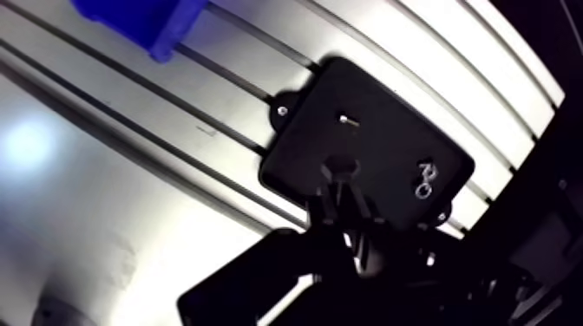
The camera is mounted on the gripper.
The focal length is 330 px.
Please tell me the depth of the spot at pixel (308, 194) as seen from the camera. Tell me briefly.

The spot at pixel (308, 194) sits about 35 cm away.

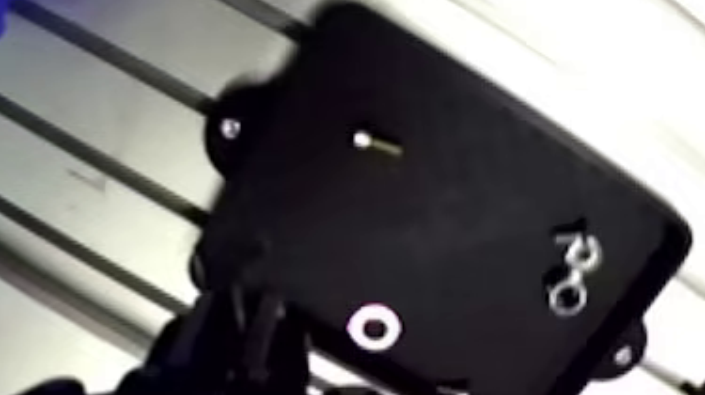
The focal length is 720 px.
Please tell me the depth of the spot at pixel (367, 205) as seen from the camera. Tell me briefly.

The spot at pixel (367, 205) sits about 33 cm away.

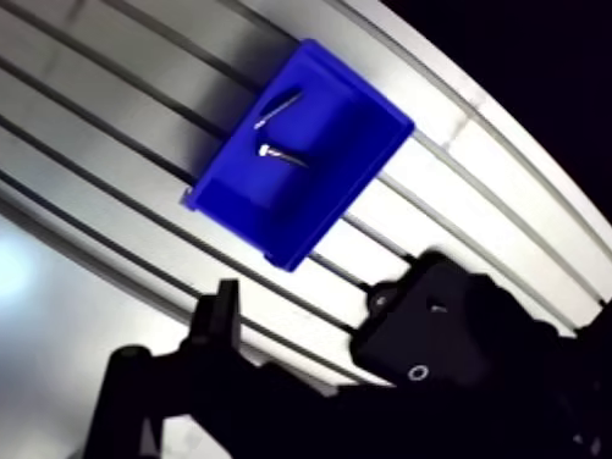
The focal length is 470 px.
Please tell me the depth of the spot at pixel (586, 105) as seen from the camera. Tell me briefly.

The spot at pixel (586, 105) sits about 133 cm away.

